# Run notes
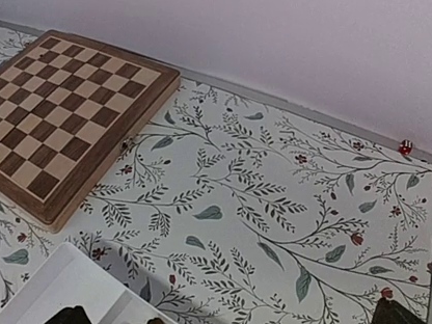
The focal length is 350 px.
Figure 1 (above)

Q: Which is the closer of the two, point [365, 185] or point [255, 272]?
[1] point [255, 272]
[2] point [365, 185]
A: 1
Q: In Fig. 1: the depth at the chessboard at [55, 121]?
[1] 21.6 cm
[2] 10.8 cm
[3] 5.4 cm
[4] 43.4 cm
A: 4
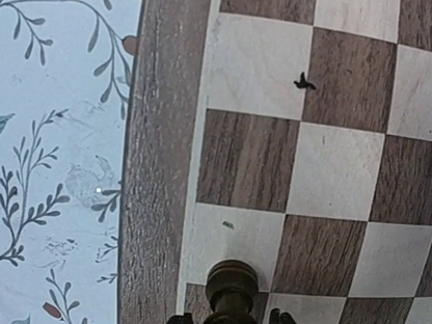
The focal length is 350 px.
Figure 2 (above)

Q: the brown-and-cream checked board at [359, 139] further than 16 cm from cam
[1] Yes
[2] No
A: 2
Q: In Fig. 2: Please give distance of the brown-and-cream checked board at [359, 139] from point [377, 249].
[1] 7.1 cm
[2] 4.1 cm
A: 2
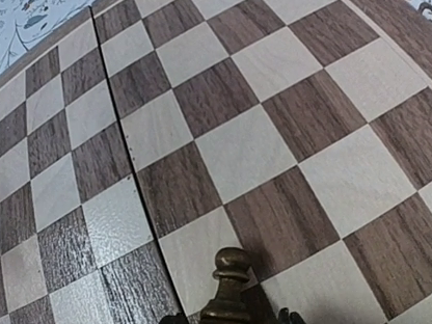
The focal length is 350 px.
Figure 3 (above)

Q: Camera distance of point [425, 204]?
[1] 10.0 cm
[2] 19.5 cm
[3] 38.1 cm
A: 1
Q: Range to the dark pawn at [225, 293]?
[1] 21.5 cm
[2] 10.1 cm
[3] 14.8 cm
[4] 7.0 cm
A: 2
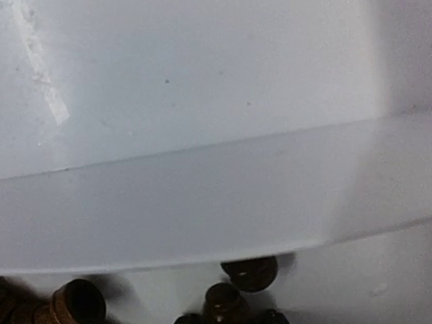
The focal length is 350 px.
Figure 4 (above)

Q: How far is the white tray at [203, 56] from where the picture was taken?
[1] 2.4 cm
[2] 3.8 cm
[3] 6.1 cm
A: 3
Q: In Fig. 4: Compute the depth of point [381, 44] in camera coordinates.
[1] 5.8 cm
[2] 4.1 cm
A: 1
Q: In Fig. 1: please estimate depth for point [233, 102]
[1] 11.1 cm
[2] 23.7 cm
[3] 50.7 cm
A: 3
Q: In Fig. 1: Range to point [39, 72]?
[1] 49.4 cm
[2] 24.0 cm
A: 1
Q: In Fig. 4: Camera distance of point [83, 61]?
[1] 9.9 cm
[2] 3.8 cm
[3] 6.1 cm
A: 3
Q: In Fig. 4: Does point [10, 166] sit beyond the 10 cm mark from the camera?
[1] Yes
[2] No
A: 2
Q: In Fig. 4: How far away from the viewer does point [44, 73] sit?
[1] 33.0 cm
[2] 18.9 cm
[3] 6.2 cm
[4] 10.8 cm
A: 3
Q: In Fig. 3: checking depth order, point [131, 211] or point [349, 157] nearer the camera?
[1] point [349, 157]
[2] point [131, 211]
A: 1
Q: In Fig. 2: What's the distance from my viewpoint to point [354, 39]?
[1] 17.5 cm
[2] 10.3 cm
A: 2
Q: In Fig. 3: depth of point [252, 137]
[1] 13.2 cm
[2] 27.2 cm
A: 1
